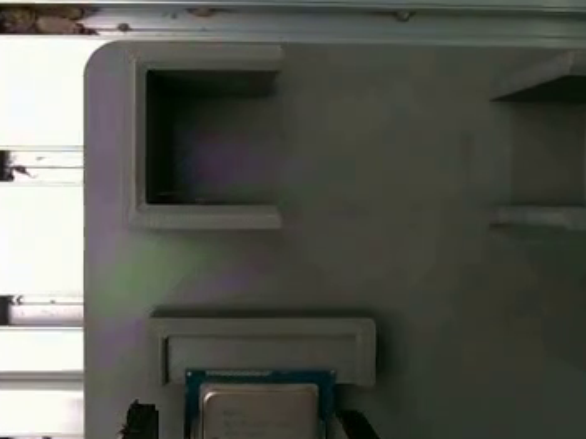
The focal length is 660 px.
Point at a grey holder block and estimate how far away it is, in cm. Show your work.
Location: (343, 344)
Edges: (159, 352), (374, 352)
Span in pixels = 374 - 159 = 215 px
Real span ≈ 5.5 cm
Distance from the camera = focal length * real span / span in pixels = 660 * 5.5 / 215 = 16.9 cm
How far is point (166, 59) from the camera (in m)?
0.137
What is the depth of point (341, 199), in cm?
17.7
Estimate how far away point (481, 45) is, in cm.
17.6
